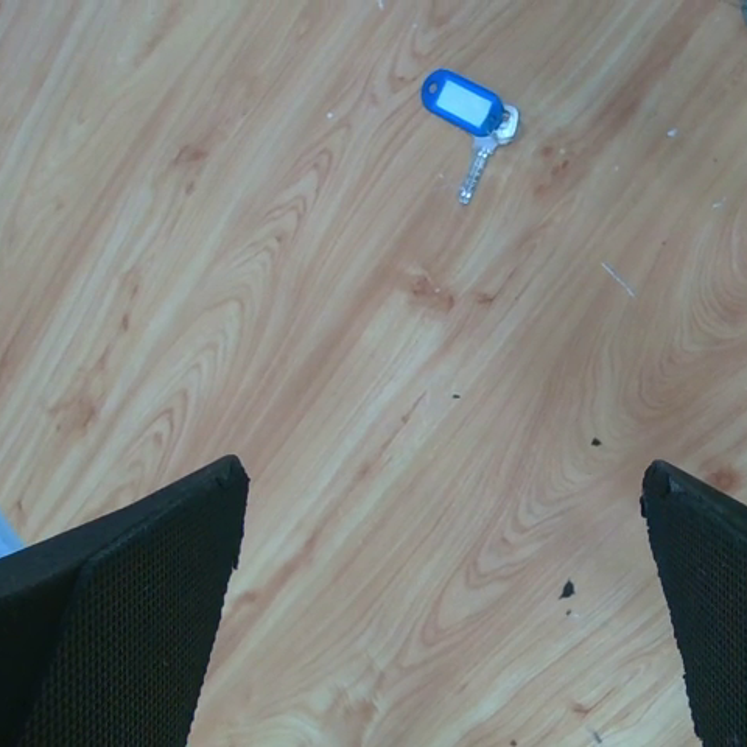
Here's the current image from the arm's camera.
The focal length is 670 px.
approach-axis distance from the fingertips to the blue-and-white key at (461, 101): 24.5 centimetres
